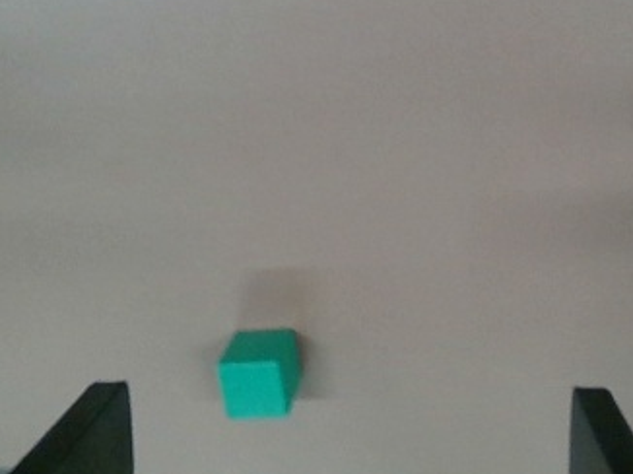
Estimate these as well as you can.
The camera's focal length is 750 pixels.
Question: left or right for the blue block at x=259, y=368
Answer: left

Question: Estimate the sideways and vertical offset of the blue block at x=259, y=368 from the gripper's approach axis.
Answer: Go 9.6 centimeters to the left and 15.7 centimeters down.

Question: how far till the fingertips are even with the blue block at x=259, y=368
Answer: About 37.3 centimeters along the axis.

